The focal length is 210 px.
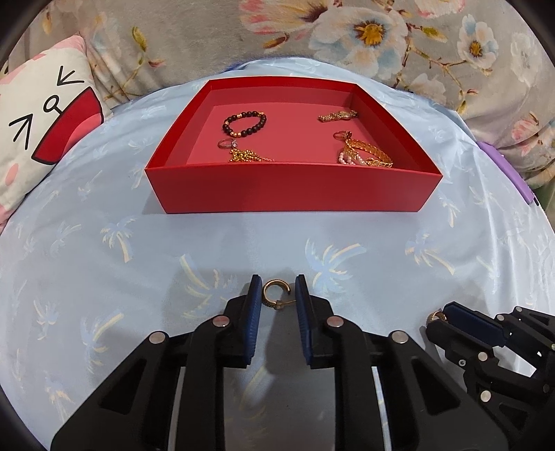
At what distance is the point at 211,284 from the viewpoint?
0.127 metres

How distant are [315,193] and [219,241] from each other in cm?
7.8

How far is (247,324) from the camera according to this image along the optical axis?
80mm

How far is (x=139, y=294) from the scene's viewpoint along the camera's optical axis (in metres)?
0.117

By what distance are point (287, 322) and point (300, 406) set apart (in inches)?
2.02

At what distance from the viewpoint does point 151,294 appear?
118 millimetres

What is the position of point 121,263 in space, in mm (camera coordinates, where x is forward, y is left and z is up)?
(130, 120, -29)

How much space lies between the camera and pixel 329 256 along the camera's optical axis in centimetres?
14.5

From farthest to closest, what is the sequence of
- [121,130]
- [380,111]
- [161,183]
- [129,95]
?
1. [129,95]
2. [121,130]
3. [380,111]
4. [161,183]

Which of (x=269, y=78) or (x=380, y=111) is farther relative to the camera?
(x=269, y=78)

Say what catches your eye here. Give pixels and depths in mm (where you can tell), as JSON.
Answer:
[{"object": "dark bead bracelet", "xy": [244, 123]}, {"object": "red tray", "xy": [291, 189], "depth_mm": 151}, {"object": "blue palm-print cloth", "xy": [103, 250], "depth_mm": 135}, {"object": "gold watch", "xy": [338, 116], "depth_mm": 281}, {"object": "ring", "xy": [227, 143]}, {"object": "cat-face cushion", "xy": [41, 132]}]

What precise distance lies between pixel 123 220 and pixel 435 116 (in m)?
0.546

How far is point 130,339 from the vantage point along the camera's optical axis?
0.096 meters

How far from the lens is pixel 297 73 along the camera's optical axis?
329mm

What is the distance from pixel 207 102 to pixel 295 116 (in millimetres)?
133

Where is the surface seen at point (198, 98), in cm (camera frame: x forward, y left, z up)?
(22.7, 10.3, 16.3)

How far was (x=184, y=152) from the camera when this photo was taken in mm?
199

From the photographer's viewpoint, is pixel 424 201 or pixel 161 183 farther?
pixel 424 201
